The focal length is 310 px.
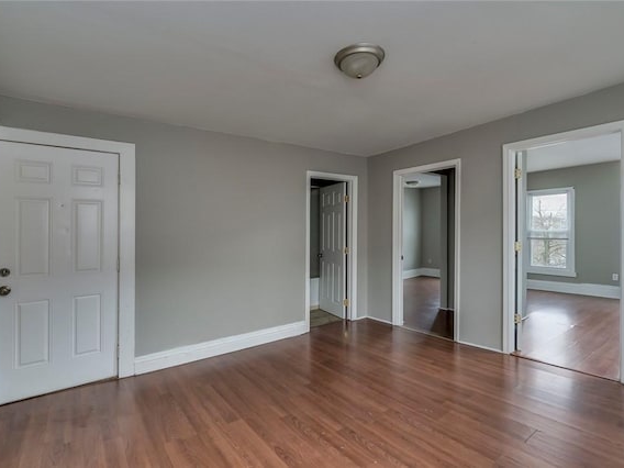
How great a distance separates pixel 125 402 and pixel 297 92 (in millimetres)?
2817

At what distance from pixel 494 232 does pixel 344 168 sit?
2.15 meters

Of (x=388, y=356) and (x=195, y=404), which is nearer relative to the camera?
(x=195, y=404)

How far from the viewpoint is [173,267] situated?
3.20 m

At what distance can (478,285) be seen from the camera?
11.3ft

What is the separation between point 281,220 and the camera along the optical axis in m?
3.94

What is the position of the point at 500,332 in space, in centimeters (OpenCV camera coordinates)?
(200, 104, 326)

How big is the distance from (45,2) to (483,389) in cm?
378

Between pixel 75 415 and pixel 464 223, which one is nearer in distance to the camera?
pixel 75 415

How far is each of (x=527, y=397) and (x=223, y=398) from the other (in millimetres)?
2405

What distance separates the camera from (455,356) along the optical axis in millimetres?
3231

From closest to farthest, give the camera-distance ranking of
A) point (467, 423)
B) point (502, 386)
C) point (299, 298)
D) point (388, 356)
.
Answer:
point (467, 423)
point (502, 386)
point (388, 356)
point (299, 298)

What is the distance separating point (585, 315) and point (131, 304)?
6132 millimetres

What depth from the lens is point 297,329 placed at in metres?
4.03

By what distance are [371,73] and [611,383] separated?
319cm

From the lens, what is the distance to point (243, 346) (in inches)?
141

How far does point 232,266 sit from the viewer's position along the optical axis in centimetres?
357

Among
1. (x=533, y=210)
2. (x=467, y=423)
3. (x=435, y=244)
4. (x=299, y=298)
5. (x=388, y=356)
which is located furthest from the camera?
(x=435, y=244)

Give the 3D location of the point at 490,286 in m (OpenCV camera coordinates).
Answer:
(1.95, 0.57, 3.34)

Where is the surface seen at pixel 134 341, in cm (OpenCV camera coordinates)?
(-167, 101, 299)

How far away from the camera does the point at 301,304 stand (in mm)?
4102

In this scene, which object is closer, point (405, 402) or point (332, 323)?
point (405, 402)

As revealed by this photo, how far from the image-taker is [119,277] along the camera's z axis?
2.93 metres
